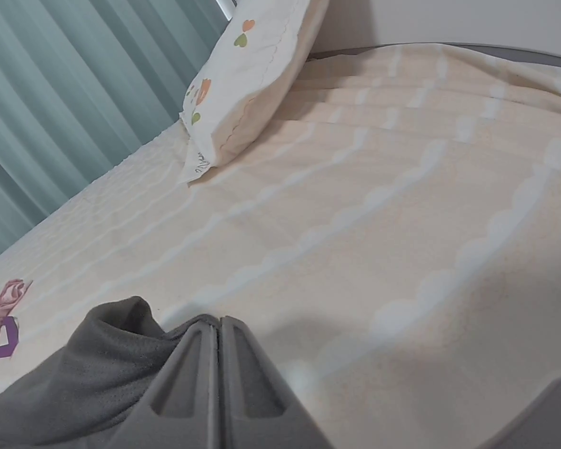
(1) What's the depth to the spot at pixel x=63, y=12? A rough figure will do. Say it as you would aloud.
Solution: Fifty-nine centimetres
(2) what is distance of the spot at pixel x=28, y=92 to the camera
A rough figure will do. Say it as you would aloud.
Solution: Seventy-one centimetres
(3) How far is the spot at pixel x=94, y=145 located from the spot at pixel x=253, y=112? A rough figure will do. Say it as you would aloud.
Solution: One hundred twenty-two centimetres
